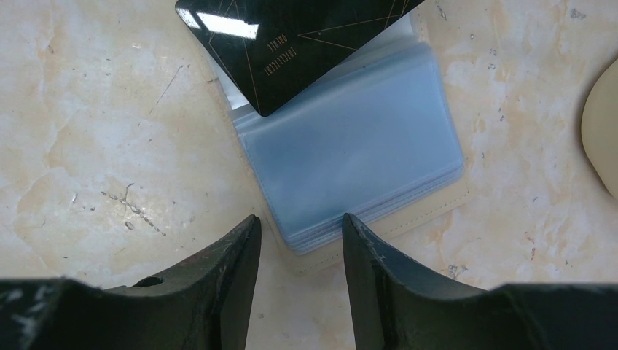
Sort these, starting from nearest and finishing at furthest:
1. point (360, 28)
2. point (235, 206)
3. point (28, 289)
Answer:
point (28, 289) < point (360, 28) < point (235, 206)

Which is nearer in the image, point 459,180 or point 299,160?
point 299,160

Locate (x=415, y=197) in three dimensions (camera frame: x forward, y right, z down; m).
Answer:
(0.155, 0.052, 0.010)

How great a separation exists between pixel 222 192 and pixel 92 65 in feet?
0.240

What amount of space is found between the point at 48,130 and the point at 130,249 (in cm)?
5.9

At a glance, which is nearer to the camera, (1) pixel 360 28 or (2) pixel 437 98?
(1) pixel 360 28

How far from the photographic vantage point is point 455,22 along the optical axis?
154mm

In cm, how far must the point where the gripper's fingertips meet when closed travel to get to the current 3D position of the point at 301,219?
0.7

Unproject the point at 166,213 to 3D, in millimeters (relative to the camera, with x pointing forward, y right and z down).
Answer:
(142, -65, 16)

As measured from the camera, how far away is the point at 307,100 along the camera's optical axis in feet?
0.446

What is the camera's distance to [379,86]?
5.56 inches

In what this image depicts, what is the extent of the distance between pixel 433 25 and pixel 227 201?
0.130 meters

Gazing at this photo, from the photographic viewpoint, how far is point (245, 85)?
0.419ft

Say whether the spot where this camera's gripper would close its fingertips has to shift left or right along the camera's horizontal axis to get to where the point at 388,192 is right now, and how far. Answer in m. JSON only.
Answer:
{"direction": "right", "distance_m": 0.041}

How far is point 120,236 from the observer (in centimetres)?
14.0

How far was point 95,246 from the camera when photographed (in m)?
0.138

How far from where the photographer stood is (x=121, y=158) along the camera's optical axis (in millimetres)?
134

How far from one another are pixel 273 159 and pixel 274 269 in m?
0.058

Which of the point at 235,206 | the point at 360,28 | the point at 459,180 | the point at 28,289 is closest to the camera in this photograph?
the point at 28,289

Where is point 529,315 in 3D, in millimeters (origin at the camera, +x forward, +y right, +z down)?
(32, 23, 14)

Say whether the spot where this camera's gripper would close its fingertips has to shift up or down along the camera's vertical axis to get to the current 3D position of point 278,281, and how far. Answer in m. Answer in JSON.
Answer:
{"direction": "down", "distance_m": 0.032}

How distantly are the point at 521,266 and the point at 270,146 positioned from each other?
0.172 m

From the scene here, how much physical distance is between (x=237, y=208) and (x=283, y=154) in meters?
0.036

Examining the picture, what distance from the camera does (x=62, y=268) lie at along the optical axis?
0.449 ft

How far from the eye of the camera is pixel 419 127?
148 millimetres

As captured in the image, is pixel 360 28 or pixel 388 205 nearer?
pixel 360 28

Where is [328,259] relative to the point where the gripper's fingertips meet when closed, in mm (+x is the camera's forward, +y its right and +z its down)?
(14, 14, 22)
